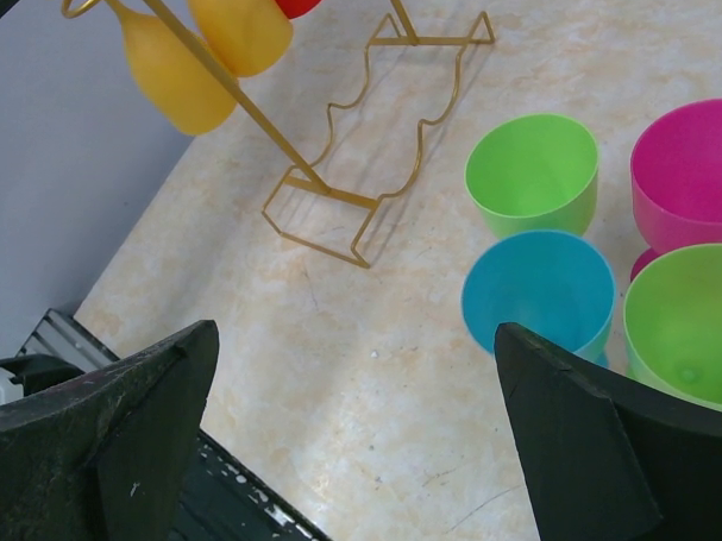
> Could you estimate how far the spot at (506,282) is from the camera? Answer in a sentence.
The spot at (506,282) has a depth from the camera of 299 mm.
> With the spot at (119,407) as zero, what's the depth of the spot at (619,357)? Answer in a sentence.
The spot at (619,357) sits deeper in the scene than the spot at (119,407), by 283 mm.
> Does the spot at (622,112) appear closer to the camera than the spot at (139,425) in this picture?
Nope
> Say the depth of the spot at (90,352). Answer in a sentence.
From the look of it, the spot at (90,352) is 672 mm from the camera.
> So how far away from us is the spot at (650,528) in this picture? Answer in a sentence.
The range from the camera to the spot at (650,528) is 72 mm.
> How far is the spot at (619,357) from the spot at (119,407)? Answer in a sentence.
The estimated distance from the spot at (119,407) to the spot at (619,357) is 386 mm.
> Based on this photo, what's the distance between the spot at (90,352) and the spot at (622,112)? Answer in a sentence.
The real-world distance between the spot at (90,352) and the spot at (622,112) is approximately 742 mm.
